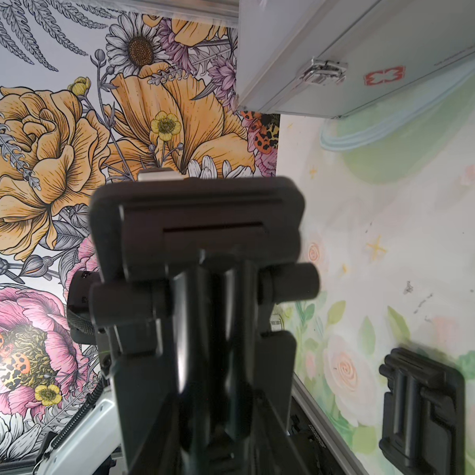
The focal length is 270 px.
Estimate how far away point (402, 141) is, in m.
0.289
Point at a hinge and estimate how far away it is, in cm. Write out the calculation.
Pixel: (323, 71)
Edge pixels: (304, 69), (345, 76)
Apparent size = sqrt((345 - 304)**2 + (76 - 69)**2) = 42 px
True size ~ 4.0 cm
Distance from the camera = focal length * true size / apparent size = 270 * 4.0 / 42 = 25.7 cm
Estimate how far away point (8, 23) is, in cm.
50.9
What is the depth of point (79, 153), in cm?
57.7
